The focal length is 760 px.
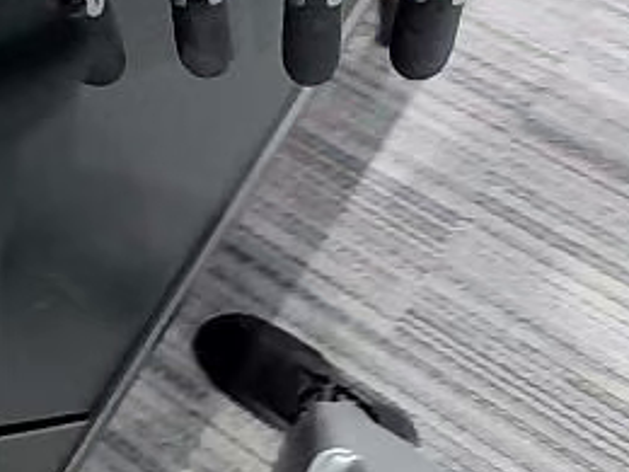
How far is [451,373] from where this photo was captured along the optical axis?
56.9 cm

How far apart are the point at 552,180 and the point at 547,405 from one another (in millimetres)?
167

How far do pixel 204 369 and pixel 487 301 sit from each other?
8.75 inches

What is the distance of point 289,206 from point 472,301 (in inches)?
6.25

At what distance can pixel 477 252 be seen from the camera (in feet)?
1.918

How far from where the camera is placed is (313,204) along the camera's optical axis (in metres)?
0.606

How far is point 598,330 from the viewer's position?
0.566 meters

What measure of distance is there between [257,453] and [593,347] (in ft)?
0.851

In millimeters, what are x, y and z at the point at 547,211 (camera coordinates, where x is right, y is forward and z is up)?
(174, 586, 18)

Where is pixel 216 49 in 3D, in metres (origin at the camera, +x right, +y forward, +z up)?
(-0.024, 0.185, 0.045)

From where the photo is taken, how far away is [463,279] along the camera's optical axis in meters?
0.582

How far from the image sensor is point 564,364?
1.849 feet

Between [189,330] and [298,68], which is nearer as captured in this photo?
[298,68]

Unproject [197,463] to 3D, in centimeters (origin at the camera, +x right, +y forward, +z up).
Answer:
(-9.1, 57.9, -17.6)

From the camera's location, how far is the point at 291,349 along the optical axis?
0.569 m

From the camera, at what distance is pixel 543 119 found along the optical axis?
0.601 metres

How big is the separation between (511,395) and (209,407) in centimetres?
22.7

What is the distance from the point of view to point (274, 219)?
1.992 ft

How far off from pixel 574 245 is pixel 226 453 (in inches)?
12.00
